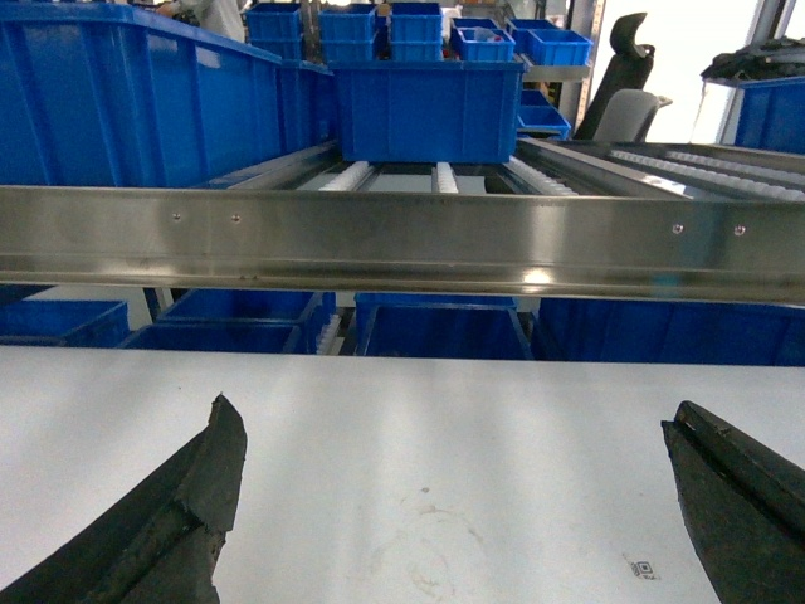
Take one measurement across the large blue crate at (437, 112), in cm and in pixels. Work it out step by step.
Physical size ≈ 30.9 cm
Edges: (340, 112), (516, 112)
Size in pixels = 516 − 340 = 176 px
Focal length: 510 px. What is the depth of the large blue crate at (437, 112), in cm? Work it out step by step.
Distance from the camera = focal length × physical size ÷ size in pixels = 510 × 30.9 ÷ 176 = 89.5 cm
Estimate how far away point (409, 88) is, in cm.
87.5
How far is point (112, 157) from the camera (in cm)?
47.8
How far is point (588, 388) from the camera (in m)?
0.53
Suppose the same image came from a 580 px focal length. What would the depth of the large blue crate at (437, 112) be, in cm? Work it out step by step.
Distance from the camera = focal length × physical size ÷ size in pixels = 580 × 30.9 ÷ 176 = 101.8 cm
